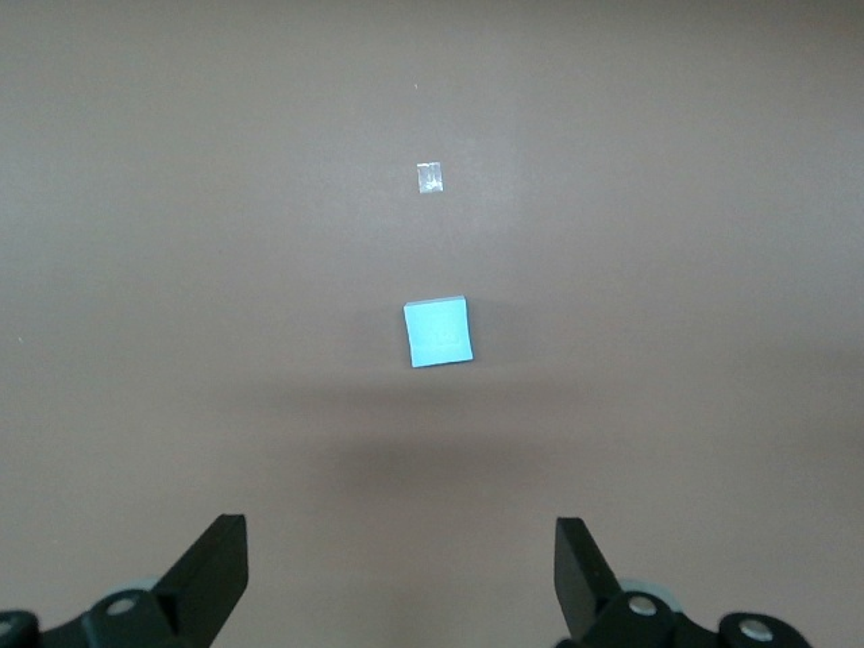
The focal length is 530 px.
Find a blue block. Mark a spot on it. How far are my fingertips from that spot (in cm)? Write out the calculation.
Where the fingertips would meet: at (403, 527), depth ≈ 16.4 cm
Blue block: at (439, 340), depth ≈ 50.8 cm
Ahead = object depth − fingertip depth = 50.8 − 16.4 = 34.4 cm
Right of the fingertips ≈ 1.3 cm
Down from the fingertips ≈ -5.2 cm
Straight-line distance = √(ahead² + right² + down²) = √(34.4² + 1.3² + (-5.2)²) = 34.8 cm
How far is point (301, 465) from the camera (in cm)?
58.2
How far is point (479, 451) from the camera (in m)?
0.580
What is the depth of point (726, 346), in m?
0.566
